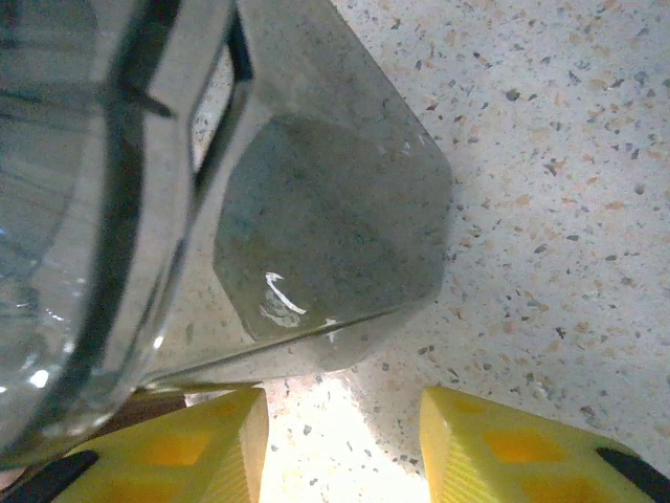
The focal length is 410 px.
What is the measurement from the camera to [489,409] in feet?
0.251

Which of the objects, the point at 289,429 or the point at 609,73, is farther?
the point at 289,429

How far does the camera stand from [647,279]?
10.0cm

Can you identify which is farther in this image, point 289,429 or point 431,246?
point 289,429

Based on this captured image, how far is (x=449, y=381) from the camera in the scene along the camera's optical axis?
11.7 centimetres

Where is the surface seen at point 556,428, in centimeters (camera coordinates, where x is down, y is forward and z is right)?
(2.9, 6.9, 3.7)

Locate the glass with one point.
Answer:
(325, 231)

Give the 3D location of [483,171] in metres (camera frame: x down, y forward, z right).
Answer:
(-0.024, 0.118, 0.042)

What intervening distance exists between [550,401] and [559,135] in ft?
0.233

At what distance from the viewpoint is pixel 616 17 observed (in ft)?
0.353

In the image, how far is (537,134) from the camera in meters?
0.113

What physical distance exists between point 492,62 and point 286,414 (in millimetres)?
128

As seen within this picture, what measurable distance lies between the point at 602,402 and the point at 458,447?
0.058m

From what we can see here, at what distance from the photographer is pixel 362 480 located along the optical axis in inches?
4.90

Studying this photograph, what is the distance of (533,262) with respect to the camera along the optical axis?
11.1cm

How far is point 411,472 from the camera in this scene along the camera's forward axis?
119mm

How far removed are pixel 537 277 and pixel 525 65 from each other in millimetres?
60
